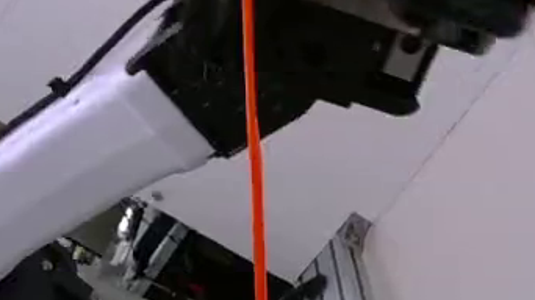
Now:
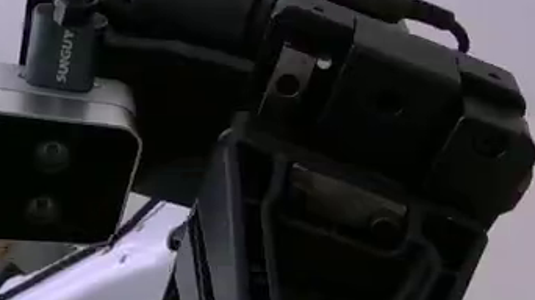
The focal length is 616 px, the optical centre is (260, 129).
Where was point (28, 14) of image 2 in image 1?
moved
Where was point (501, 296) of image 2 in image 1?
[501, 206]
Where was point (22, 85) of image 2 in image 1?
moved
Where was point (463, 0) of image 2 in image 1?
out of view
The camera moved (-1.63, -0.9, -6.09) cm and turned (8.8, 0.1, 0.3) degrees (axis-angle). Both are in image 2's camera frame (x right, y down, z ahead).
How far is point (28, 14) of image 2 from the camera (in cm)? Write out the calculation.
In image 1: it moved, so can't triangulate
Depth ≈ 15.4 cm
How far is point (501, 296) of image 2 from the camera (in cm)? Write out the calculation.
In image 1: (501, 206)
Lens distortion: small
With the camera's turn undone = (501, 206) rotated by (-8.8, -0.1, -0.3) degrees = (508, 303)
Parallax in x = 508 − 501 = 7 px, too small to triangulate
Depth ≈ 72.6 cm
